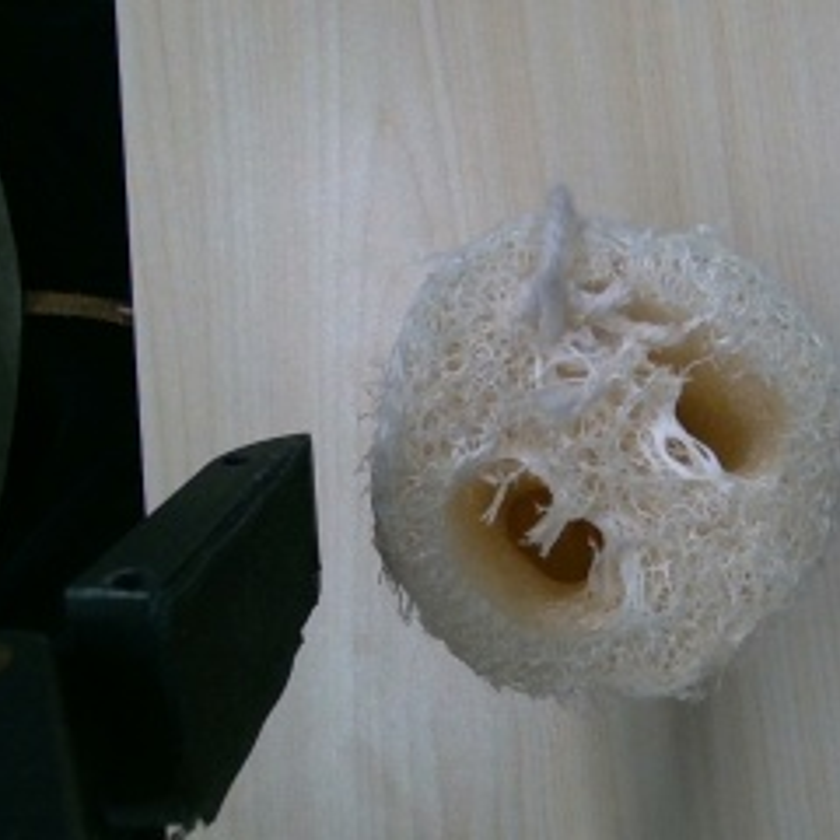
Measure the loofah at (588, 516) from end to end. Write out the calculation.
True size ≈ 6.0 cm
Edge pixels: (535, 696), (672, 236)
Size in pixels = sqrt((672 - 535)^2 + (696 - 236)^2) = 480 px
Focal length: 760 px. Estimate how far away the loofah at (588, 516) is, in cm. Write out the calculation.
Distance = focal length * true size / size in pixels = 760 * 6.0 / 480 = 9.5 cm
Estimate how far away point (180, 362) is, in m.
0.187
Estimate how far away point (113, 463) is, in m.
0.298
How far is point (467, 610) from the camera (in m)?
0.095
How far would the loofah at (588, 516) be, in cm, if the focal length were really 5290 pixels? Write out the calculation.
Distance = focal length * true size / size in pixels = 5290 * 6.0 / 480 = 66.1 cm
